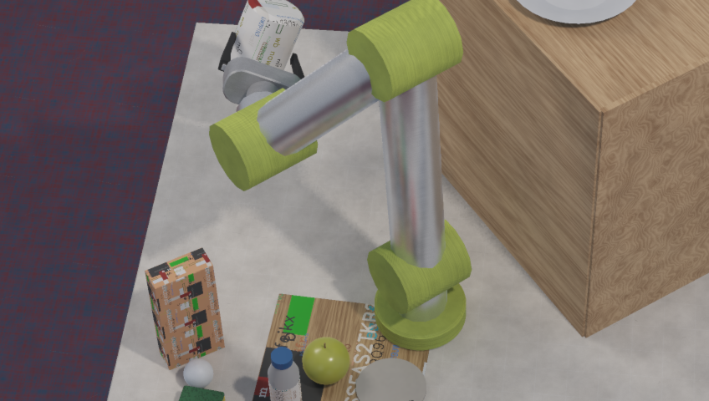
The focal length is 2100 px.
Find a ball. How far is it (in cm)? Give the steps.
Location: (198, 373)
Edges: (183, 373), (212, 373)
Size in the image = 212 - 183 = 29 px
Real size ≈ 4.2 cm
Depth = focal length * real size / size in the image = 2100 * 4.2 / 29 = 304.1 cm
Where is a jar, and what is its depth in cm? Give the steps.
Location: (267, 32)
Edges: (238, 26), (297, 37)
Size in the image = sqrt((297 - 238)^2 + (37 - 26)^2) = 60 px
Real size ≈ 8.9 cm
Depth = focal length * real size / size in the image = 2100 * 8.9 / 60 = 311.5 cm
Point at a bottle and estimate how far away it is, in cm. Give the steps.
Location: (283, 376)
Edges: (268, 375), (298, 373)
Size in the image = sqrt((298 - 268)^2 + (375 - 373)^2) = 30 px
Real size ≈ 4.2 cm
Depth = focal length * real size / size in the image = 2100 * 4.2 / 30 = 294.0 cm
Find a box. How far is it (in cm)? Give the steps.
Location: (185, 308)
Edges: (153, 314), (217, 303)
Size in the image = sqrt((217 - 153)^2 + (314 - 303)^2) = 65 px
Real size ≈ 9.3 cm
Depth = focal length * real size / size in the image = 2100 * 9.3 / 65 = 300.5 cm
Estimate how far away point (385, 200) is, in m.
3.221
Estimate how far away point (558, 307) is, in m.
3.068
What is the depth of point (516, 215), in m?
3.062
